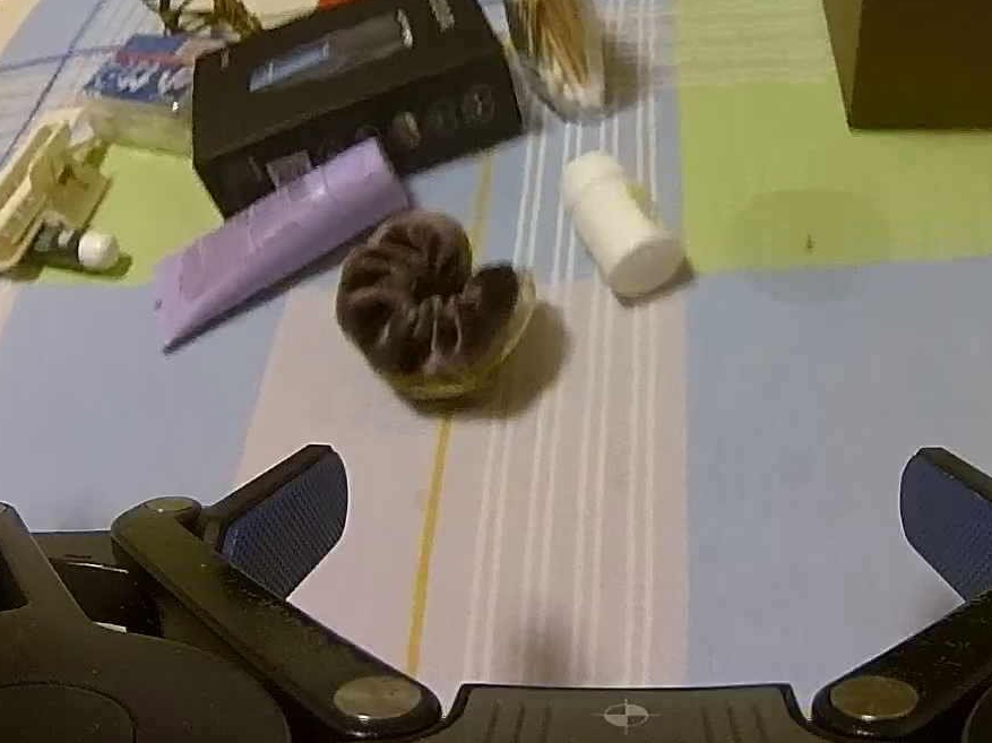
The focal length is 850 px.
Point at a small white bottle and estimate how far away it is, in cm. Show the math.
Pixel: (622, 224)
Opposite edges: (582, 155), (658, 292)
Size in the image = sqrt((658 - 582)**2 + (292 - 155)**2) = 157 px
True size ~ 5.4 cm
Distance = focal length * true size / size in the image = 850 * 5.4 / 157 = 29.2 cm
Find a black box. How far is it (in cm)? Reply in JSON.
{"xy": [356, 86], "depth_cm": 30.4}
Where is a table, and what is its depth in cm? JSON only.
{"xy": [854, 374], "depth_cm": 25.9}
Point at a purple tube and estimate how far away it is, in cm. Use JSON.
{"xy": [283, 244], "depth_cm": 29.2}
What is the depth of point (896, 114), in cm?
31.8
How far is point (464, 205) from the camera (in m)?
0.321
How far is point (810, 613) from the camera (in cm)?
21.3
